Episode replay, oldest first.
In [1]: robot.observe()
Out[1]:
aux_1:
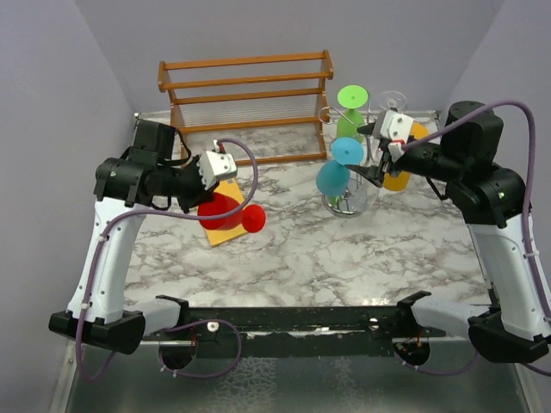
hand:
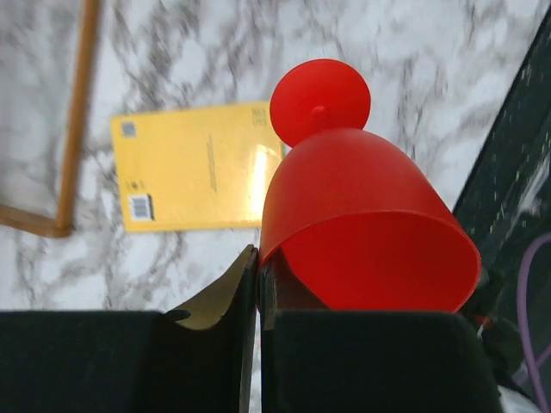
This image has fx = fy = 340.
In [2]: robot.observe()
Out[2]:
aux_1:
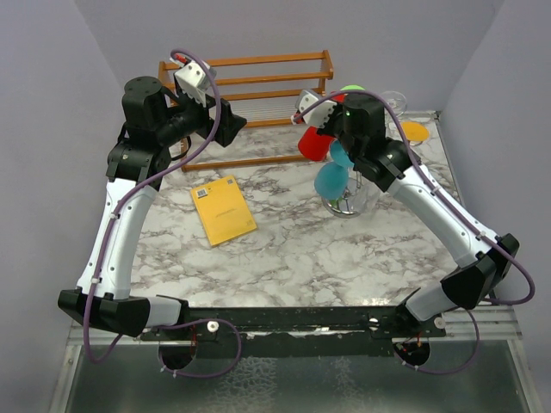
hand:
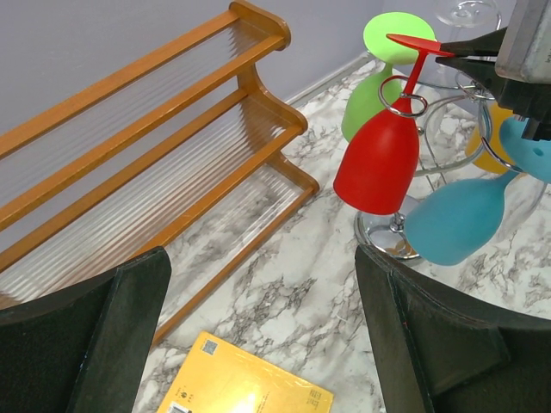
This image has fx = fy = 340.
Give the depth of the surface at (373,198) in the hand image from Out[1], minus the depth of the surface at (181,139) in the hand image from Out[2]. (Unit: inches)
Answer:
-16.6 inches
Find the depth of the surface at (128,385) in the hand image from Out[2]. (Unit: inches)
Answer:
about 4.2 inches
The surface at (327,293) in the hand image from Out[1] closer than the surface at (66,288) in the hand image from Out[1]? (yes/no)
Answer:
yes
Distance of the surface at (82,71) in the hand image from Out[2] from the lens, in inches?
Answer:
about 18.1 inches
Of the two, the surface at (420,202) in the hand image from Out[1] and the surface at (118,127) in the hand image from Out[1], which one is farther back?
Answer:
the surface at (118,127) in the hand image from Out[1]
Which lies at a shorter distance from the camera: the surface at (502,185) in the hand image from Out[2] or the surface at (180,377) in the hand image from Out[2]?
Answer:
the surface at (502,185) in the hand image from Out[2]
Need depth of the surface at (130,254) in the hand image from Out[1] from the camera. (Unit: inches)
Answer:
about 18.6 inches
